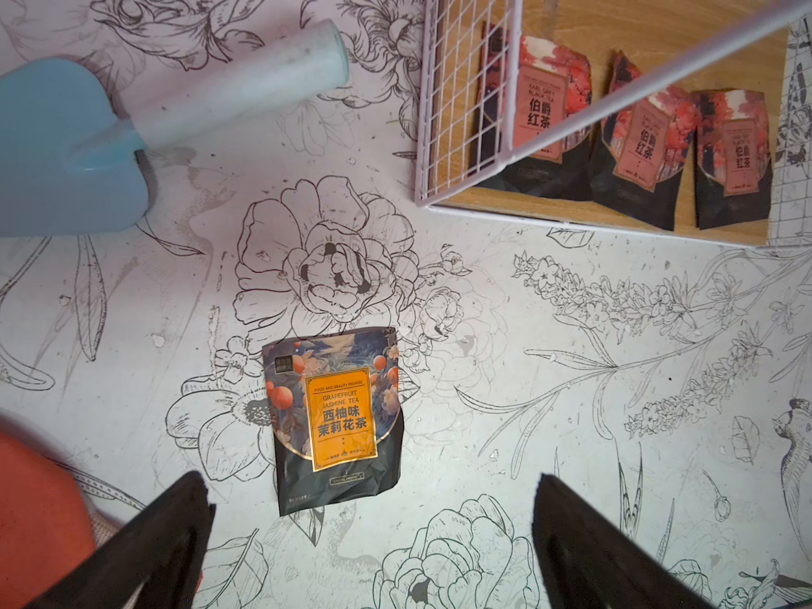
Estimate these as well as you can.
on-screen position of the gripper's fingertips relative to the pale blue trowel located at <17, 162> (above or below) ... Below
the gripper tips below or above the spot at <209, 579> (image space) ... Above
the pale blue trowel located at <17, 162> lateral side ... Left
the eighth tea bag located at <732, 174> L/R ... Right
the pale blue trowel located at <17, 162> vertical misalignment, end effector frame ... 7.1 centimetres up
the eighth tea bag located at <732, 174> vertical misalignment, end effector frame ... 5.2 centimetres up
